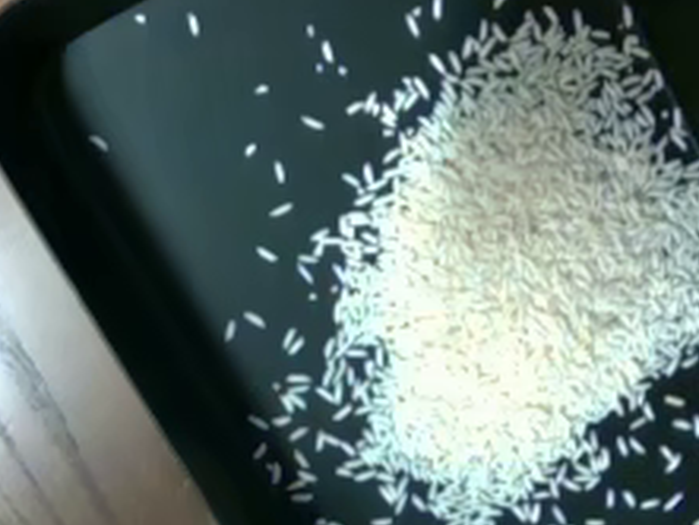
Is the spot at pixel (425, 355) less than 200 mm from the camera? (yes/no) no
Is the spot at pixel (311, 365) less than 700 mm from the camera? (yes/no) yes
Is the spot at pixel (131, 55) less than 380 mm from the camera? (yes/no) yes
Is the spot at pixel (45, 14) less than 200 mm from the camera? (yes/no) no
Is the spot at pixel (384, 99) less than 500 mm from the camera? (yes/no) yes
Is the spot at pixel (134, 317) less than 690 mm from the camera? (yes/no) yes
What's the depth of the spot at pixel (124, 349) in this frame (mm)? 296 mm
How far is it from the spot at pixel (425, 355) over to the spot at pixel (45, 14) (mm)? 147 mm
